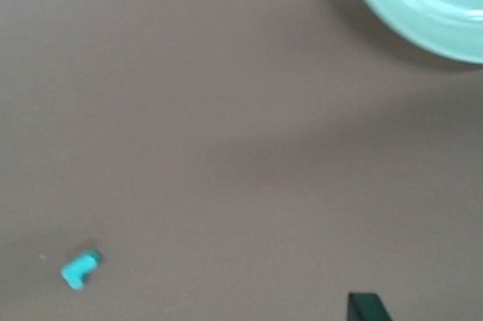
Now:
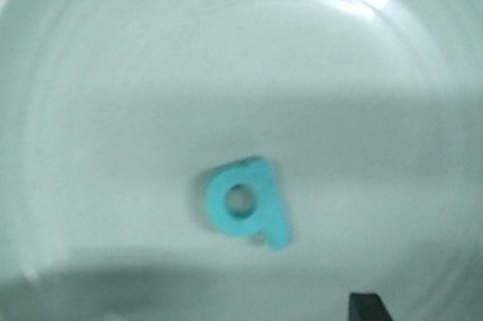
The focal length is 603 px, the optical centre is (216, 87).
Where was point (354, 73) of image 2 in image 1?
out of view
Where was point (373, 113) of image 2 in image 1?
out of view
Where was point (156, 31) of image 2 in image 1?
out of view
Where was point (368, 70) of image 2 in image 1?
out of view
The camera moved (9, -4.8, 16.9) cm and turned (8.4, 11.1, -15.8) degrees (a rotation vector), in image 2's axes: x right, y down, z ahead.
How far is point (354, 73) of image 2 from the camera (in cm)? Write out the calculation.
Match in image 1: out of view, so can't triangulate
Depth ≈ 20.4 cm
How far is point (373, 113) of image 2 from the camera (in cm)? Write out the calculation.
Match in image 1: out of view, so can't triangulate
Depth ≈ 20.6 cm
